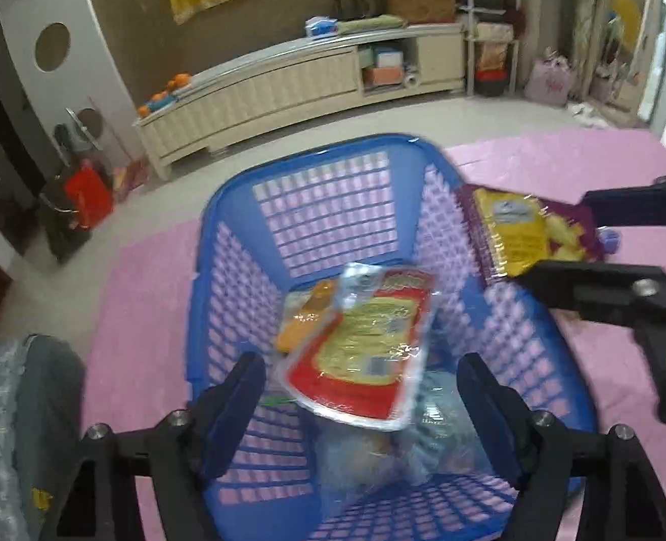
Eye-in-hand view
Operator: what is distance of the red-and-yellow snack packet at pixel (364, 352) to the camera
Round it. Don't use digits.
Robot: nineteen centimetres
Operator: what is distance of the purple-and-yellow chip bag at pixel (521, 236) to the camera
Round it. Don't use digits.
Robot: ten centimetres
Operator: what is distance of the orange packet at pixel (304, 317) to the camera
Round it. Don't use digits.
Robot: twenty-four centimetres
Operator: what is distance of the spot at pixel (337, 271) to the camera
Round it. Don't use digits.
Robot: thirty-one centimetres
